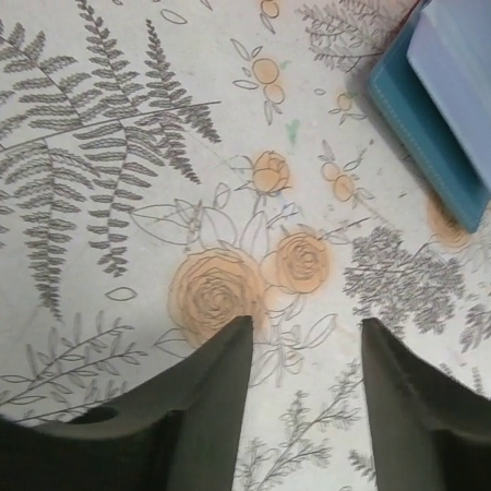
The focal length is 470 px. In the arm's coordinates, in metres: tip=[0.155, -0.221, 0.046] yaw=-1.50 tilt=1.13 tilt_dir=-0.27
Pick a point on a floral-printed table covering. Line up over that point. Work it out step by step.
Floral-printed table covering: at (133, 174)
Going straight down, the gripper lands at: (247, 327)
Gap right in the picture ≈ -0.047 m
Gap up in the picture ≈ 0.051 m
Picture right, in the arm's axes = (cos(yaw), sin(yaw)) = (cos(-1.50), sin(-1.50)) = (0.071, -0.997)
Picture up, in the arm's axes = (-sin(yaw), cos(yaw)) = (0.997, 0.071)
Move = gap right · picture right + gap up · picture up = -0.047 · (0.071, -0.997) + 0.051 · (0.997, 0.071) = (0.048, 0.050) m
Target = tip + move = (0.155, -0.221) + (0.048, 0.050) = (0.203, -0.171) m
Distance to move = √(0.048² + 0.050²) = 0.069 m
Lined up before moving (within 0.02 m)? 0.069 ≥ 0.02, so no
